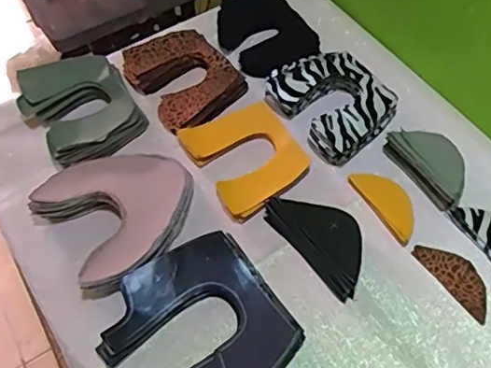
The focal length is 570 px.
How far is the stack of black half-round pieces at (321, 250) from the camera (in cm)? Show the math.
Edges: (267, 201), (354, 295)
Real size ≈ 15.1 cm
Apparent size = sqrt((354 - 267)^2 + (295 - 201)^2) = 128 px
Distance from the camera = focal length * real size / apparent size = 570 * 15.1 / 128 = 67.2 cm
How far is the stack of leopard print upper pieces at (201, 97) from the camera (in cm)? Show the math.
Edges: (150, 39), (215, 117)
Real size ≈ 14.8 cm
Apparent size = sqrt((215 - 150)^2 + (117 - 39)^2) = 102 px
Distance from the camera = focal length * real size / apparent size = 570 * 14.8 / 102 = 82.7 cm
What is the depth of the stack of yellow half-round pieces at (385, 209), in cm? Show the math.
Edges: (349, 174), (408, 245)
Real size ≈ 11.2 cm
Apparent size = sqrt((408 - 349)^2 + (245 - 174)^2) = 92 px
Distance from the camera = focal length * real size / apparent size = 570 * 11.2 / 92 = 69.4 cm
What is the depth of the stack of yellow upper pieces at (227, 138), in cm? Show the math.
Edges: (185, 128), (248, 219)
Real size ≈ 14.3 cm
Apparent size = sqrt((248 - 185)^2 + (219 - 128)^2) = 111 px
Distance from the camera = focal length * real size / apparent size = 570 * 14.3 / 111 = 73.4 cm
